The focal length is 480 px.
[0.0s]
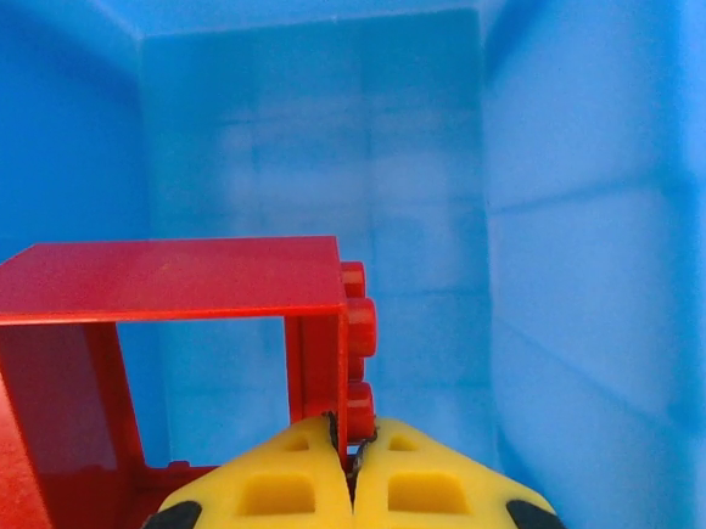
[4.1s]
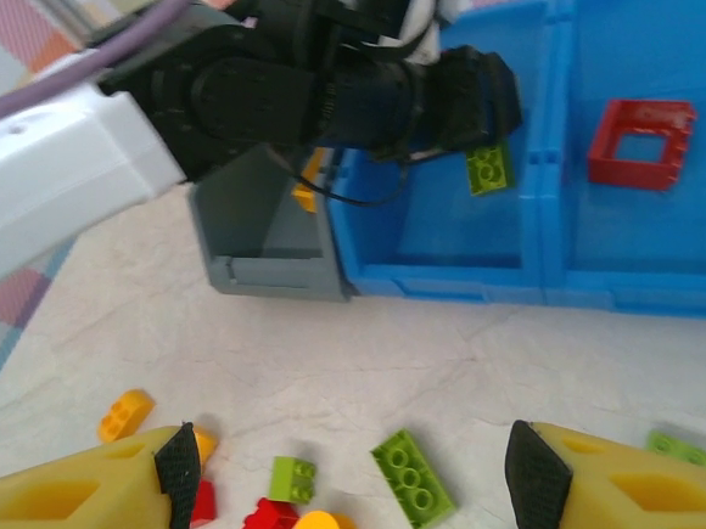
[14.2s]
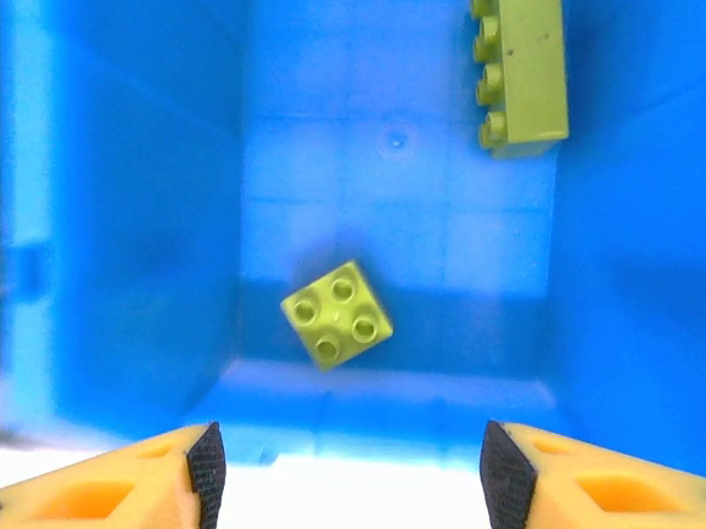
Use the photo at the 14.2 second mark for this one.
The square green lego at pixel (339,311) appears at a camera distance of 17.9 cm.
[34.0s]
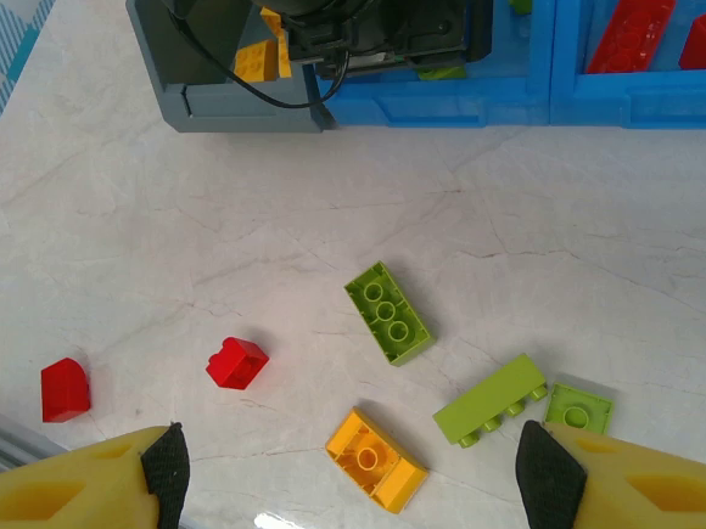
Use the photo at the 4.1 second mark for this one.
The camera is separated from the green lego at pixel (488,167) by 37.3 cm.
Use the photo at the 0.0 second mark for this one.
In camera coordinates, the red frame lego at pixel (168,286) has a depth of 7.1 cm.
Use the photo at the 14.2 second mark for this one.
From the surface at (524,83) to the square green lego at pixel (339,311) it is 10.1 cm.
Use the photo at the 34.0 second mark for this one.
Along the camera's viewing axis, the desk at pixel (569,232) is 30.6 cm out.
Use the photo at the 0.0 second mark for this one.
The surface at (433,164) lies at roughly 17.2 cm from the camera.
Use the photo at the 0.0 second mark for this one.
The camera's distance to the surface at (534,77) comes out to 12.8 cm.
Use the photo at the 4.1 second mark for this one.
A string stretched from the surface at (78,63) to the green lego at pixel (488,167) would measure 28.3 cm.
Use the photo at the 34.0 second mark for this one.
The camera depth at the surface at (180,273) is 41.9 cm.
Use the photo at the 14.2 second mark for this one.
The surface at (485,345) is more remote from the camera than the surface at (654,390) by 8.0 cm.
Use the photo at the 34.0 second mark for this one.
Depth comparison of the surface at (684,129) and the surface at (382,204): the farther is the surface at (382,204).
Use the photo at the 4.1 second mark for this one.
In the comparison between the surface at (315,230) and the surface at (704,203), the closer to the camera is the surface at (704,203).
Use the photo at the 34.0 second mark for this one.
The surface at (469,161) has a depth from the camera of 34.7 cm.
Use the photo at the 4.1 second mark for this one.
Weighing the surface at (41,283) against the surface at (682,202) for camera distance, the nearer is the surface at (682,202).
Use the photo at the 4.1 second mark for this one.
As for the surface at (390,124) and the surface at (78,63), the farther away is the surface at (390,124).
